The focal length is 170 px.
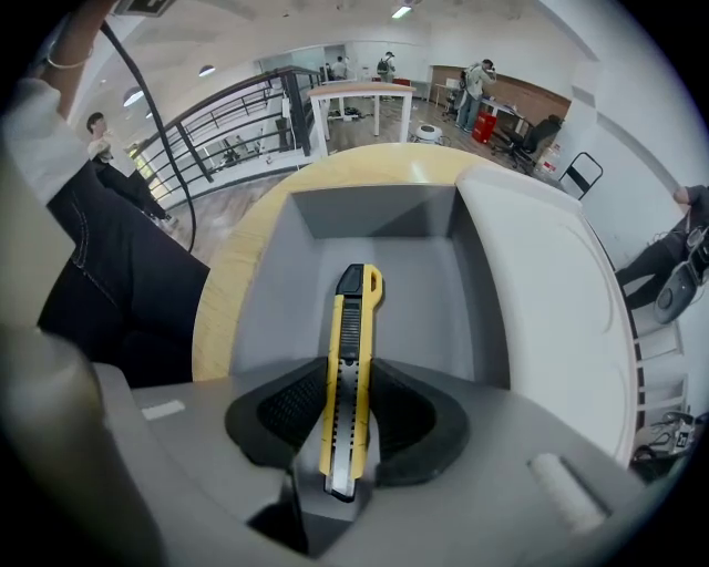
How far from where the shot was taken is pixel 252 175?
57.68 inches

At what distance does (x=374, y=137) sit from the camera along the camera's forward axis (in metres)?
1.869

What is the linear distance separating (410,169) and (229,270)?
270 millimetres

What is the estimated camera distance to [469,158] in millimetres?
232

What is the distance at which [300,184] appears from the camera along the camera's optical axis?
20.9cm

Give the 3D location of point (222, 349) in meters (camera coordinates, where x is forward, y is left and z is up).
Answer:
(0.120, 0.115, -0.063)

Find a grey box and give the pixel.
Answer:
[277, 298]

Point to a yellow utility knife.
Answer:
[349,356]

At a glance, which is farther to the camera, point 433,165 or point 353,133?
point 353,133

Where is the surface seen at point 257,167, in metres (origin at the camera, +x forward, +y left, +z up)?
(1.511, 1.046, 1.226)

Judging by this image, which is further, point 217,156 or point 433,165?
point 217,156

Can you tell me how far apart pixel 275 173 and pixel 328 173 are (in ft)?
5.824

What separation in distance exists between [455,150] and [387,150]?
14.5 centimetres

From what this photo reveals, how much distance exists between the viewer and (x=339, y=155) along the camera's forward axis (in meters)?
0.240

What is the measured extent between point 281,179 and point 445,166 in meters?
1.724

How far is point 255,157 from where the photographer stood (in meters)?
1.620

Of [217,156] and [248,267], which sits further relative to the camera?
[217,156]

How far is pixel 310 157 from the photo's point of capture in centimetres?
149.3

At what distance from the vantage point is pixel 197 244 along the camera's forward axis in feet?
3.977
